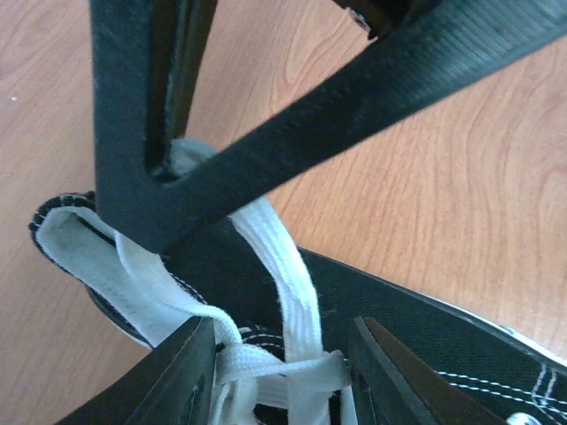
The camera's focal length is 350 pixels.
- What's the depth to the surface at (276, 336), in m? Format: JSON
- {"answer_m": 0.124}
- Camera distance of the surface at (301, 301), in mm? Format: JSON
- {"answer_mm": 83}
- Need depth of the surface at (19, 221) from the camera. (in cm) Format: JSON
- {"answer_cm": 18.8}
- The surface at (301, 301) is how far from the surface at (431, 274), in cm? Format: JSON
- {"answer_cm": 10.7}
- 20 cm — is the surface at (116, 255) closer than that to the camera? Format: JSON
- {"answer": true}
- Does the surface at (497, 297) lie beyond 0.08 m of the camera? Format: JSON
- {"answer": true}
